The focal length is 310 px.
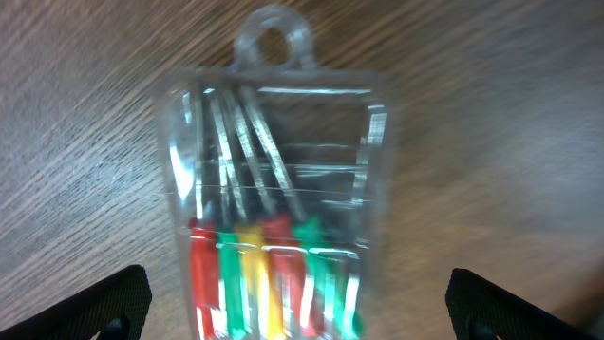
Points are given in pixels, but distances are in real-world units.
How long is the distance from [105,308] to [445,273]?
0.400ft

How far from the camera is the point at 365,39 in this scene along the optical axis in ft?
0.325

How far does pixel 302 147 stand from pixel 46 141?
0.100m

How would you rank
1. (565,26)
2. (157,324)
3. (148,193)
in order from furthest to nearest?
(157,324) → (148,193) → (565,26)

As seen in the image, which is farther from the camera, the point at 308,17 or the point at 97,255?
the point at 97,255

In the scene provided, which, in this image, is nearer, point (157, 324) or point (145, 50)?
point (145, 50)

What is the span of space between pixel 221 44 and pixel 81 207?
0.091 m

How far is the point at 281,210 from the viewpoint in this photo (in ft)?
0.399

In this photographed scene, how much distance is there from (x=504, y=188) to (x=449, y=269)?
4.0cm

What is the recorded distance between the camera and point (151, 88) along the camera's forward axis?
0.108 m

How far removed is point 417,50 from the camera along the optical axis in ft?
0.327

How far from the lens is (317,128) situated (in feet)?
0.362

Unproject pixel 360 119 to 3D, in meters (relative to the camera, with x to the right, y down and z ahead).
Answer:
(0.020, -0.018, 0.108)

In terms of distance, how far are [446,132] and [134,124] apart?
11.3 cm

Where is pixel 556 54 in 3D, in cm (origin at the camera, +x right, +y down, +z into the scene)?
(8.1, -3.7, 9.8)

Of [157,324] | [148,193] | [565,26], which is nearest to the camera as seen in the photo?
[565,26]

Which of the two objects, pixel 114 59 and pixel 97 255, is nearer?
pixel 114 59

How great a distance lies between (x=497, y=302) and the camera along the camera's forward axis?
0.238ft

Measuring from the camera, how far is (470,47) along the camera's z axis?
0.098 m

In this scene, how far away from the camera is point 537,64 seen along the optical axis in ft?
0.325

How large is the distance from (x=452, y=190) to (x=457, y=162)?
11mm

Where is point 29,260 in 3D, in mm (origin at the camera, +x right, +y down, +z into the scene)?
(-125, 42, 139)

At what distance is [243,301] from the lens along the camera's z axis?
0.414 ft
